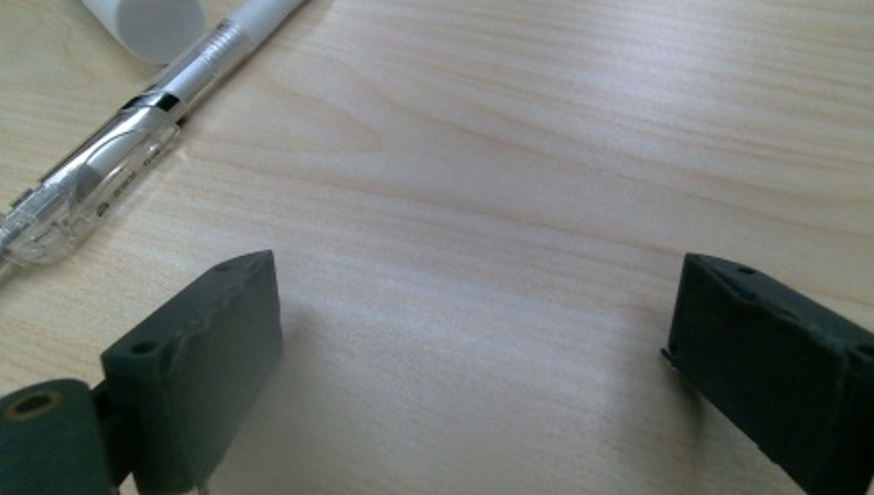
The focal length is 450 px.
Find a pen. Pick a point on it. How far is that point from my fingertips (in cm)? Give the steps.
Where the fingertips would meet: pixel (471, 273), depth ≈ 11.2 cm
Pen: pixel (56, 215), depth ≈ 10.6 cm
Forward = object depth − fingertip depth = 10.6 − 11.2 = -0.6 cm
Right of the fingertips ≈ -9.9 cm
Down from the fingertips ≈ -1.4 cm
Distance = √(forward² + right² + down²) = √((-0.6)² + (-9.9)² + (-1.4)²) = 10.0 cm
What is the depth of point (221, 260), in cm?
11.0
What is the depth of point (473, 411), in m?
0.09
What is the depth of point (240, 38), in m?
0.14
